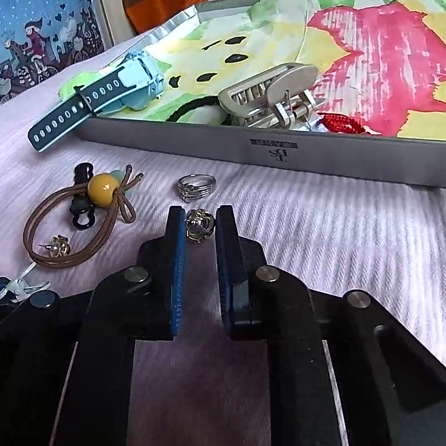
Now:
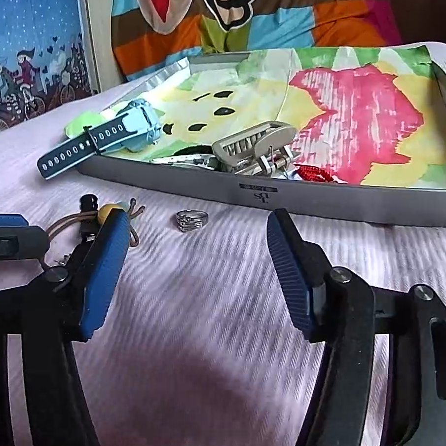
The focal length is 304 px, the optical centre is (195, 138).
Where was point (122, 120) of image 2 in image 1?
[117, 75]
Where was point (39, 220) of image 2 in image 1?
[29, 197]
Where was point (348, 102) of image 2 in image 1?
[374, 43]
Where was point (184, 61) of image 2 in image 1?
[192, 9]
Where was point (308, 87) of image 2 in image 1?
[329, 27]
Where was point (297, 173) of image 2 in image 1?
[321, 124]
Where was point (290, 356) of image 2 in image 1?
hidden
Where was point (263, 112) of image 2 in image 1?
[279, 56]
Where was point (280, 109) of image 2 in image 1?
[299, 52]
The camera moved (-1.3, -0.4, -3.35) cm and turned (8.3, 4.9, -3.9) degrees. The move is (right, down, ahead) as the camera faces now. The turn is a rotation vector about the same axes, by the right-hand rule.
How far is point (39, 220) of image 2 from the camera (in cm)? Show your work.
In image 1: (29, 197)
Lens distortion: too large to triangulate
Estimated depth ~ 19.2 cm
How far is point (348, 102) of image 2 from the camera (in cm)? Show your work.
In image 1: (374, 43)
Lens distortion: too large to triangulate
Estimated depth ~ 28.9 cm
